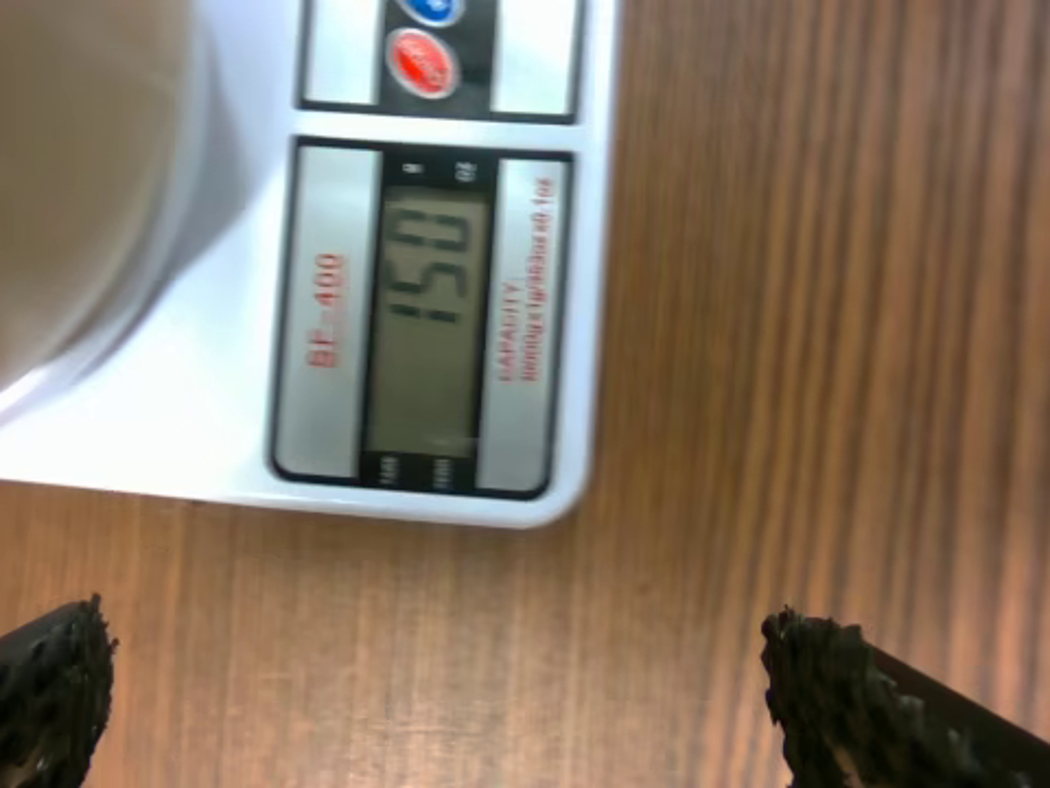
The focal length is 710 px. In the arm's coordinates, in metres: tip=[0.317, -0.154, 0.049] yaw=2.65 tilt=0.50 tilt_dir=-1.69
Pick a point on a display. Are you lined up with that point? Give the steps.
Display: pixel (434, 252)
Where the gripper would land: (505, 554)
Error right in the image ≈ -0.012 m
Error up in the image ≈ 0.063 m
Image right, in the arm's axes = (cos(yaw), sin(yaw)) = (cos(2.65), sin(2.65)) = (-0.882, 0.472)
Image up, in the arm's axes = (-sin(yaw), cos(yaw)) = (-0.472, -0.882)
Move = error right * image right + error up * image up = -0.012 * (-0.882, 0.472) + 0.063 * (-0.472, -0.882) = (-0.019, -0.061) m
Target = tip + move = (0.317, -0.154) + (-0.019, -0.061) = (0.298, -0.215) m
Distance to move = sqrt((-0.019)^2 + (-0.061)^2) = 0.064 m
Lined up (within 0.02 m)? 0.064 >= 0.02, so no
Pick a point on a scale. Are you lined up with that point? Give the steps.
Scale: pixel (346, 373)
Where the gripper would land: (505, 554)
Error right in the image ≈ -0.029 m
Error up in the image ≈ 0.039 m
Image right, in the arm's axes = (cos(yaw), sin(yaw)) = (cos(2.65), sin(2.65)) = (-0.882, 0.472)
Image up, in the arm's axes = (-sin(yaw), cos(yaw)) = (-0.472, -0.882)
Move = error right * image right + error up * image up = -0.029 * (-0.882, 0.472) + 0.039 * (-0.472, -0.882) = (0.007, -0.048) m
Target = tip + move = (0.317, -0.154) + (0.007, -0.048) = (0.324, -0.202) m
Distance to move = sqrt(0.007^2 + (-0.048)^2) = 0.049 m
Lined up (within 0.02 m)? 0.049 >= 0.02, so no
